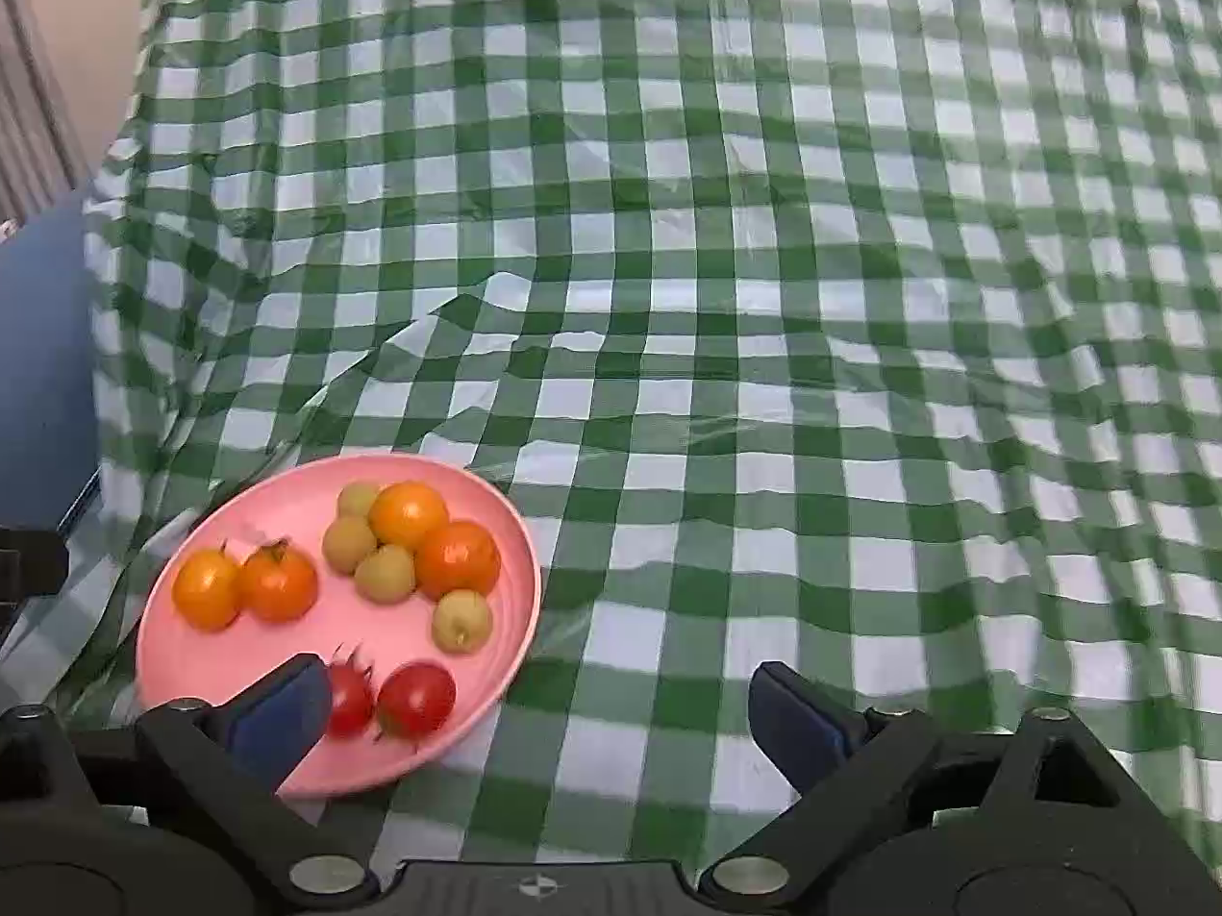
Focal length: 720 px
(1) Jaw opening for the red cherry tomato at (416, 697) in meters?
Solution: 0.030
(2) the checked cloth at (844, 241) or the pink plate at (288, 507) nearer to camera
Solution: pink plate
